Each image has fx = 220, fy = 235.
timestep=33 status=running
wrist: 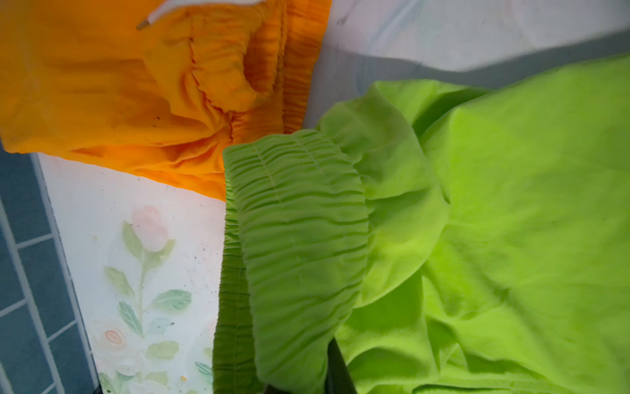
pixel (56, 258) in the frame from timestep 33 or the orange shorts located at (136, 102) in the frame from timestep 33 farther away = Pixel (56, 258) in the frame from timestep 33
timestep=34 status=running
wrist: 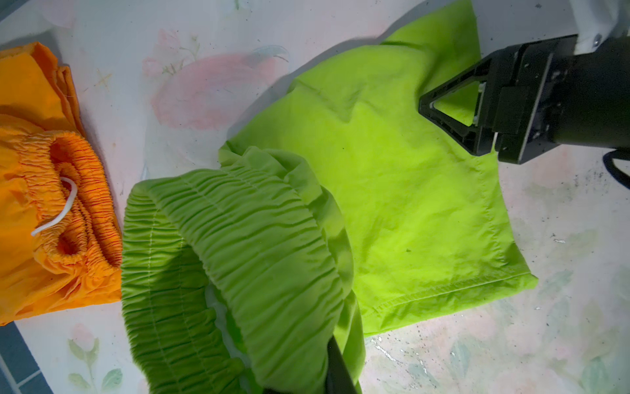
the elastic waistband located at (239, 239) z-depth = 0.074 m
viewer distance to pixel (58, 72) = 0.273 m
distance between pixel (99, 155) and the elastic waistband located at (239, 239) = 0.349 m
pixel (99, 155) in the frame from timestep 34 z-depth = 0.296 m
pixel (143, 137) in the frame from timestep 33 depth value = 0.139 m
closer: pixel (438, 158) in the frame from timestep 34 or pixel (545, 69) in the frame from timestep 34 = Pixel (545, 69) in the frame from timestep 34
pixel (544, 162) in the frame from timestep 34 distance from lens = 0.241 m
